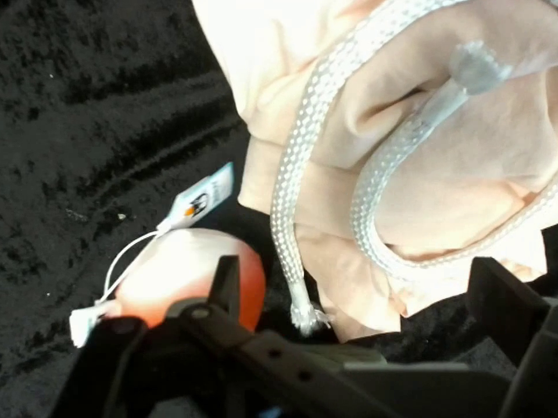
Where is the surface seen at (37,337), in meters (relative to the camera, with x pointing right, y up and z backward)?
(-0.172, -0.092, -0.301)

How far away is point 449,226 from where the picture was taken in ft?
0.799

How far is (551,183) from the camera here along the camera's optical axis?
23.2 cm

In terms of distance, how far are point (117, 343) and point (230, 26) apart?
16.3 cm

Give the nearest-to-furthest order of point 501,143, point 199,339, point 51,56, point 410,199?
point 199,339
point 501,143
point 410,199
point 51,56

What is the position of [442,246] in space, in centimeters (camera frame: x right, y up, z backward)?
(9.7, -2.2, -25.5)

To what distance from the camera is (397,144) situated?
0.628 ft

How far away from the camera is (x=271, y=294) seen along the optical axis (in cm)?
29.0

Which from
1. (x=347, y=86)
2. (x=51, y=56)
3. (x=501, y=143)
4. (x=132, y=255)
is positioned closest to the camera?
(x=347, y=86)

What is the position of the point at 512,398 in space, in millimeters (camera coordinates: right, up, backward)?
(41, -34, -76)

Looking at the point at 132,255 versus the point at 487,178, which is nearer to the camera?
the point at 487,178

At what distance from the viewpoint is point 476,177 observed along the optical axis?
218 millimetres

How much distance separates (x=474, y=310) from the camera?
0.155 meters

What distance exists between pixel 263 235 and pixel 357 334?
9.1 cm

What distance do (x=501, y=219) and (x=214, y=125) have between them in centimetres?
17.8

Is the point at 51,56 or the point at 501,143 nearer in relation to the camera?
the point at 501,143

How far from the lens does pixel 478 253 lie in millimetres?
258

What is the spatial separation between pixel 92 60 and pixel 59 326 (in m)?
0.183

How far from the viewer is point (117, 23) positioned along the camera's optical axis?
0.801 ft

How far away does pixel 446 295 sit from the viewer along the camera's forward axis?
28.4 cm

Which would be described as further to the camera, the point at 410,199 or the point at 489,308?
the point at 410,199

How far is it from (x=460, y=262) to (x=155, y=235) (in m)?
0.192

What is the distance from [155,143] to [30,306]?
149 mm
